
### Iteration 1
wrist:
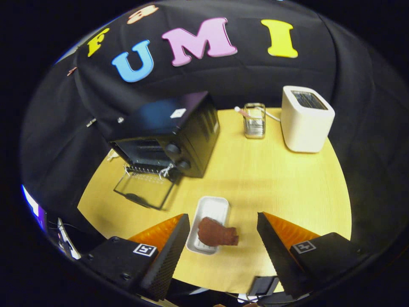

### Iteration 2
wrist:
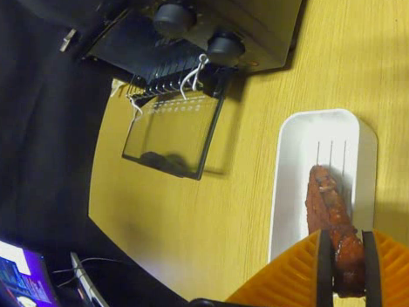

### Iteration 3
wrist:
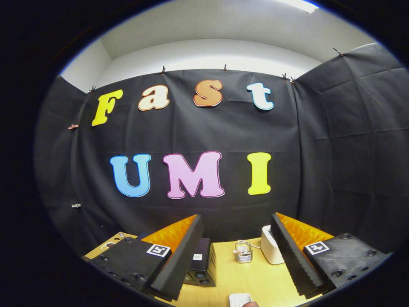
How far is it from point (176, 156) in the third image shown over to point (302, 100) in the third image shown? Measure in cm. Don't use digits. one hundred eleven centimetres
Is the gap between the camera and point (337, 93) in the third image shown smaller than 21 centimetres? nope
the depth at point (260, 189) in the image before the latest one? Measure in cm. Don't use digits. thirty centimetres
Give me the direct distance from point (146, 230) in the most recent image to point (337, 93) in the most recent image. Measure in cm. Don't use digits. one hundred seventy centimetres
